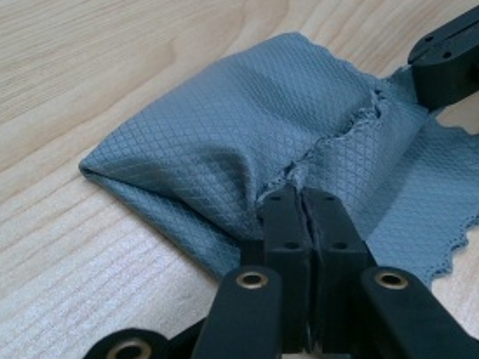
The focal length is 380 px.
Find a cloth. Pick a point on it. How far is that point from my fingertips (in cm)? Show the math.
Where the fingertips would meet: pixel (293, 224), depth ≈ 11.4 cm
Cloth: pixel (281, 117), depth ≈ 12.2 cm
Forward = object depth - fingertip depth = 12.2 - 11.4 = 0.8 cm
Right of the fingertips ≈ -0.3 cm
Down from the fingertips ≈ -3.4 cm
Distance = √(forward² + right² + down²) = √(0.8² + (-0.3)² + (-3.4)²) = 3.5 cm
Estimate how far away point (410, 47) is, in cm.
20.9
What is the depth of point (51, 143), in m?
0.138
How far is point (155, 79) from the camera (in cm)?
16.5
